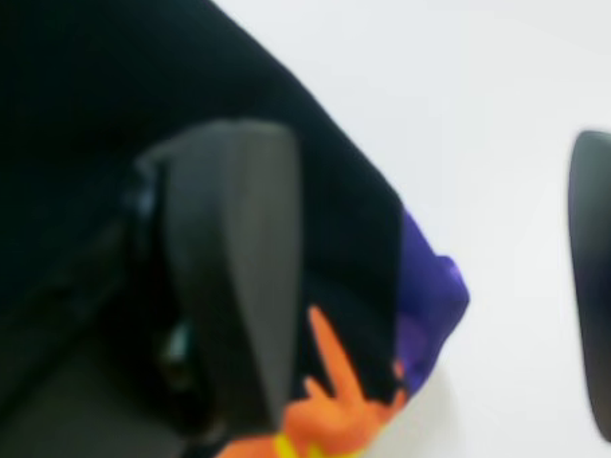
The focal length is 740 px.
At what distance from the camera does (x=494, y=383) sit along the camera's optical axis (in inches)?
8.87

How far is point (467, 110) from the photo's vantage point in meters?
0.243

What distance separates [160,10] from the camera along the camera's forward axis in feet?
0.620

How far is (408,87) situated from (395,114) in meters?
0.011

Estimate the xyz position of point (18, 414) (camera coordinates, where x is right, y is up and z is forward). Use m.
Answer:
(-0.024, -0.016, 0.069)

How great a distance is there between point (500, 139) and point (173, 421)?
0.584ft

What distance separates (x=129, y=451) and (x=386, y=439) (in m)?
0.138

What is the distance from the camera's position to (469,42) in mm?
249

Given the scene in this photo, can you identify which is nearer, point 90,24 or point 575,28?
point 90,24

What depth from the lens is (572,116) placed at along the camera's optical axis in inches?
10.02

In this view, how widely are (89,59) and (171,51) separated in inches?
0.75

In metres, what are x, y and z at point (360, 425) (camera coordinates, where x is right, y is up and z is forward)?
(0.014, -0.048, 0.181)

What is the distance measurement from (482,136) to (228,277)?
0.574 ft

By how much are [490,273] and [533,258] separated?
0.018 m

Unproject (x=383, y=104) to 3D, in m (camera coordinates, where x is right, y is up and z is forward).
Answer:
(0.026, 0.040, 0.234)

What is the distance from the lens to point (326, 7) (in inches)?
9.30

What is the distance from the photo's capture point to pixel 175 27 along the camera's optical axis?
0.188 metres

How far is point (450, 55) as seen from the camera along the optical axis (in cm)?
24.5

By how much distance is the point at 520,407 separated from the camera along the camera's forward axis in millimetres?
226
